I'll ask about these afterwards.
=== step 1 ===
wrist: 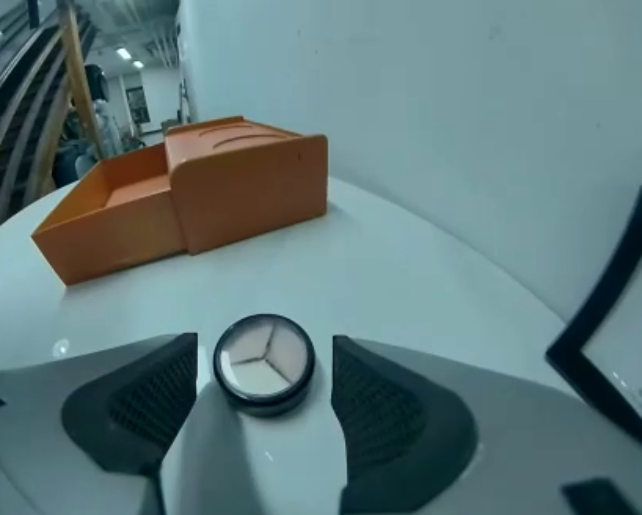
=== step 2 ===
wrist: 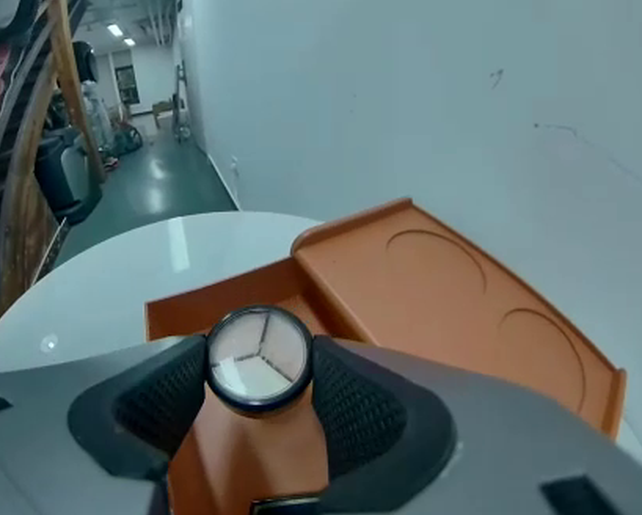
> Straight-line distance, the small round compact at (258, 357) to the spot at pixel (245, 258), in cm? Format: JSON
{"value_cm": 18.5}
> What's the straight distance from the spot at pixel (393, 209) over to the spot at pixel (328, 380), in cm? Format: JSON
{"value_cm": 17.6}
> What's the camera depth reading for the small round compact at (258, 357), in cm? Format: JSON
{"value_cm": 9.5}
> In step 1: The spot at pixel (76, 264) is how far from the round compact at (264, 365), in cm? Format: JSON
{"value_cm": 17.7}
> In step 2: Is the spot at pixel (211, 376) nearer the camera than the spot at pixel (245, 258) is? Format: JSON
{"value": true}
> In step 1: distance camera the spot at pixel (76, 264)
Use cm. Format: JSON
{"value_cm": 13.0}
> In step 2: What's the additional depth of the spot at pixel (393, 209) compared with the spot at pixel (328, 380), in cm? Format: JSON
{"value_cm": 13.6}
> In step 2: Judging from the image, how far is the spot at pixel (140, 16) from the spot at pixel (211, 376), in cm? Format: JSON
{"value_cm": 467.5}
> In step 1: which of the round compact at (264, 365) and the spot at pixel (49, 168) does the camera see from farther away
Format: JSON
{"value": "spot at pixel (49, 168)"}
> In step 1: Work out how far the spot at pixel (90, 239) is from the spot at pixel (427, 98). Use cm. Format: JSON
{"value_cm": 31.9}
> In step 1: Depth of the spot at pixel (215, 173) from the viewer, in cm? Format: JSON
{"value_cm": 15.7}
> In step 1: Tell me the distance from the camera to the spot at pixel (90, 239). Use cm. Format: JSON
{"value_cm": 12.7}
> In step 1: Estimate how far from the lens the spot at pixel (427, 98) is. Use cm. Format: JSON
{"value_cm": 19.3}
